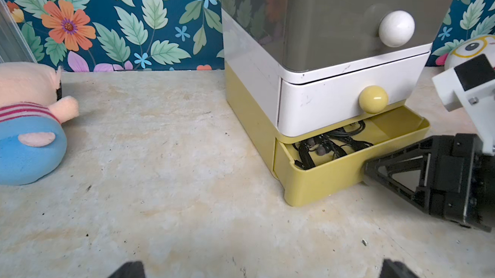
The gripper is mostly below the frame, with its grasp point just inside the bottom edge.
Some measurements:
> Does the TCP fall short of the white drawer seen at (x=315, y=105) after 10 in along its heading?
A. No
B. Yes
A
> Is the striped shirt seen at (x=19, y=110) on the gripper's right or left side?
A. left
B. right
A
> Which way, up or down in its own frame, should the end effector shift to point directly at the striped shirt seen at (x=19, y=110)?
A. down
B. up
A
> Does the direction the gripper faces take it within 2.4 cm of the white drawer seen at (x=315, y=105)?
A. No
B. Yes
A
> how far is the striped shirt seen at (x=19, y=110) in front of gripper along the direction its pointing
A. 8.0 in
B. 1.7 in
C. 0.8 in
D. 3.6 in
A
